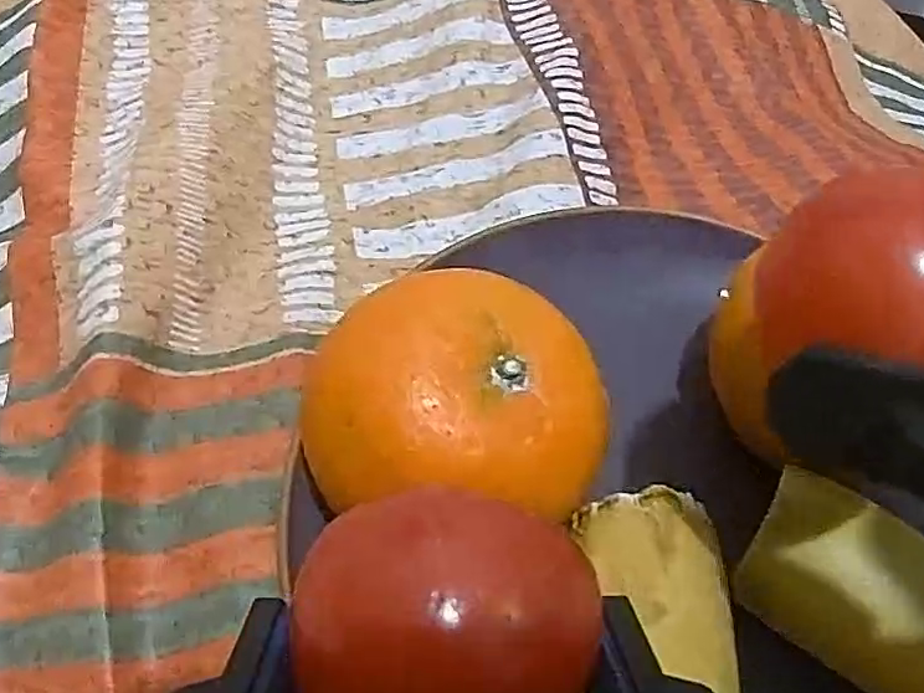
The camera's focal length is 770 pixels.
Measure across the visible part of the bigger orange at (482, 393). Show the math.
Real size ≈ 6.1 cm
Opposite edges: (306, 385), (606, 399)
Size in the image = √((606 − 306)² + (399 − 385)²) = 300 px
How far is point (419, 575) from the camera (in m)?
0.097
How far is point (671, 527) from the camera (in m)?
0.145
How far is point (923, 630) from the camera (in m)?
0.135
